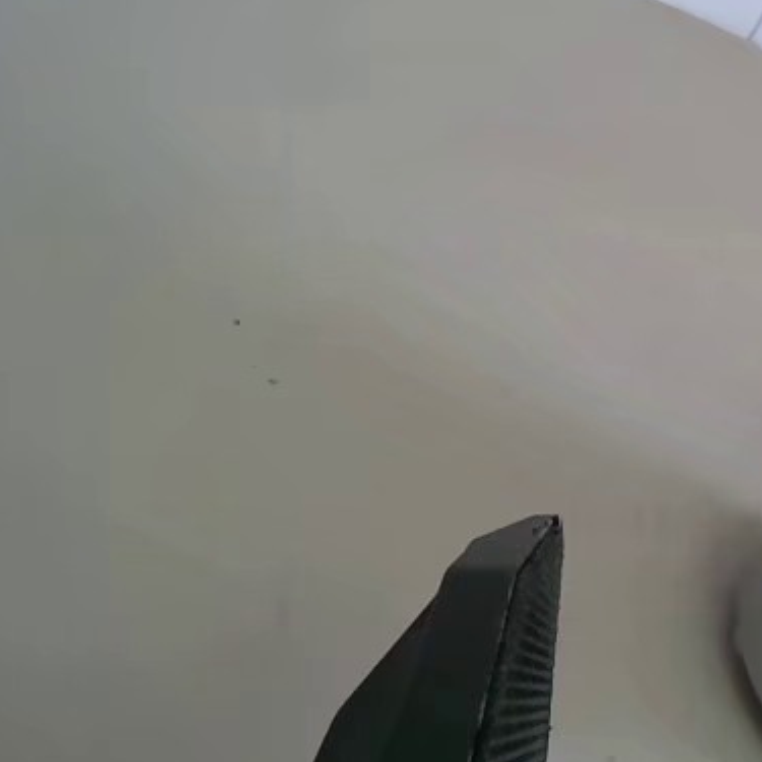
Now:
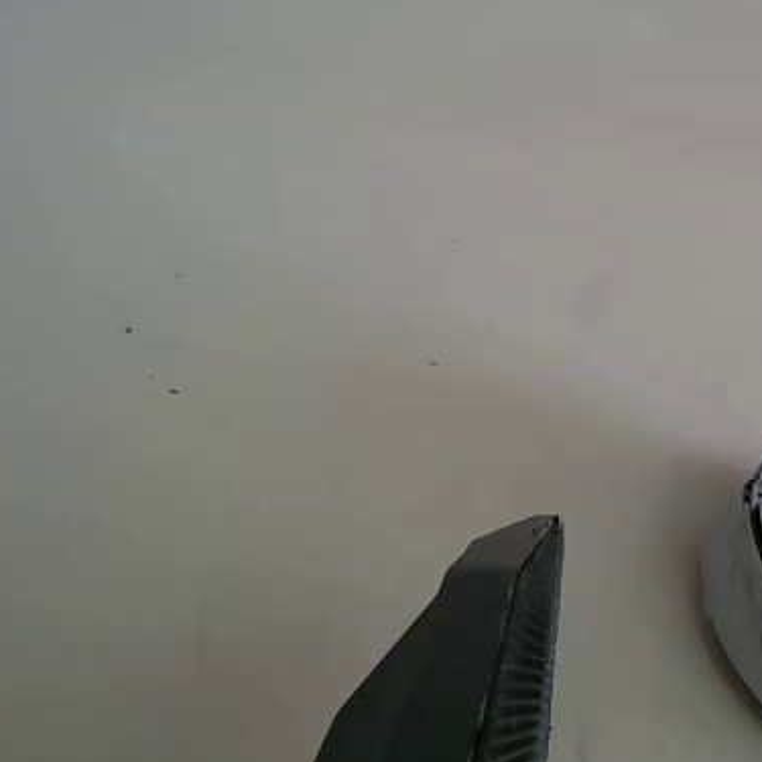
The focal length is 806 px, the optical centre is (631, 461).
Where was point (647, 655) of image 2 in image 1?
[678, 684]
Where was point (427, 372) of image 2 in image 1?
[495, 404]
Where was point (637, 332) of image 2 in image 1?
[687, 389]
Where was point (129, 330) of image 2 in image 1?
[237, 336]
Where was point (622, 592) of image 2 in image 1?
[659, 624]
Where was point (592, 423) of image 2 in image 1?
[641, 467]
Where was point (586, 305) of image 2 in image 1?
[642, 360]
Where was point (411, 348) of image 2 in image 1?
[482, 380]
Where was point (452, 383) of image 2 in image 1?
[516, 415]
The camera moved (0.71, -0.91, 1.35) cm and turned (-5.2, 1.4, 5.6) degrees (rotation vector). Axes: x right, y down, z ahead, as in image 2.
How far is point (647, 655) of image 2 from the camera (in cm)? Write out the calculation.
Match in image 1: (678, 684)
Lens distortion: small
Without the rotation = (678, 684) rotated by (5.2, -1.4, -5.6) degrees = (675, 602)
Parallax in y = 602 − 655 = -53 px
Pixels from centre = 602 − 461 = 141 px
Depth = (focal length × move down − pixels from centre × move ahead) / parallax = (806 × (-0.91) − 141 × 1.35) / (-53) = (-733.46 − 190.35) / (-53) = -923.81 / (-53) = 17.4 cm
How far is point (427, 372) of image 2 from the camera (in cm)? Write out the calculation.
Match in image 1: (495, 404)
Lens distortion: small
Without the rotation = (495, 404) rotated by (5.2, -1.4, -5.6) degrees = (465, 344)
Parallax in x = 465 − 427 = 38 px
Pixels from centre = 465 − 631 = -166 px
Depth = (focal length × move right − pixels from centre × move ahead) / parallax = (806 × 0.71 − (-166) × 1.35) / 38 = (572.26 − (-224.1)) / 38 = 796.36 / 38 = 21.0 cm
